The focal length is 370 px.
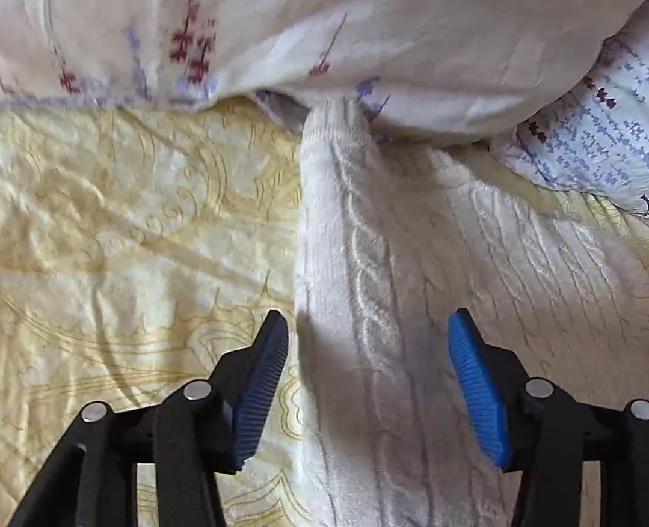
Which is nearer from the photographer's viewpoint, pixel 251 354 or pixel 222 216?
pixel 251 354

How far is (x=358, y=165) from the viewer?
15.6 cm

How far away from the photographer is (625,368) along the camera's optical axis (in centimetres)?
15.8

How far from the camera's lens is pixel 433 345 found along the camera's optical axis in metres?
0.13

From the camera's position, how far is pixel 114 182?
15.5 centimetres

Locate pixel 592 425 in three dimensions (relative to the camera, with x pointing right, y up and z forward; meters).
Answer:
(0.057, -0.038, 0.060)

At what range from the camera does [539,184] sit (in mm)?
268

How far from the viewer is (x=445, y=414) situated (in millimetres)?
113

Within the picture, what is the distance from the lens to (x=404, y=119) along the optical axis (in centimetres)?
18.2

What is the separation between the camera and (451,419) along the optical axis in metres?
0.11

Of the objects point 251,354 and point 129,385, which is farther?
point 129,385

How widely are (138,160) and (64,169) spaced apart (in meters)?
0.04

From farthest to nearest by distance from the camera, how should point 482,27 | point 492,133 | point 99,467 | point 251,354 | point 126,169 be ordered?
point 492,133 > point 126,169 > point 482,27 > point 251,354 > point 99,467

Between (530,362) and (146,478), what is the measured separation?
0.17 m

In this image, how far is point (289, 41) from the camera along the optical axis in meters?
0.13

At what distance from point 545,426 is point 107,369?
0.489 feet

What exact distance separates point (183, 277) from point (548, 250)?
195 mm

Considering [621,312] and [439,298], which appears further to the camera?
[621,312]

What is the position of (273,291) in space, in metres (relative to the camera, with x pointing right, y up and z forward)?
(-0.023, -0.012, 0.164)

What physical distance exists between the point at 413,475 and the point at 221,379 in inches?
2.65

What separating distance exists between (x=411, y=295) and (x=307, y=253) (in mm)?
42

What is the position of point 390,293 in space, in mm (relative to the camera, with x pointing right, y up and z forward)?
(23, -11, 130)

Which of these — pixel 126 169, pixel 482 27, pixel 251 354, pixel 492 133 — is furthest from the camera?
pixel 492 133
